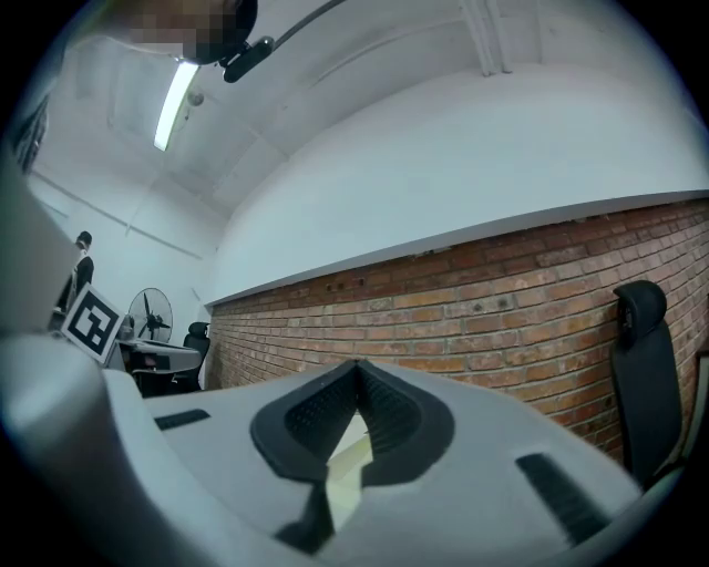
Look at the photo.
Checking point (x=463, y=378) against point (x=249, y=174), the one with less depth is point (x=463, y=378).
Point (x=377, y=213) lies at roughly 65.0 cm from the camera.
Relative to the camera, point (x=209, y=359) is deeper than point (x=314, y=297) by 68.2 cm.
The range from the camera to point (x=300, y=227) is 93.3 cm.
The distance between the lens and point (x=359, y=133) is 100.5 cm.
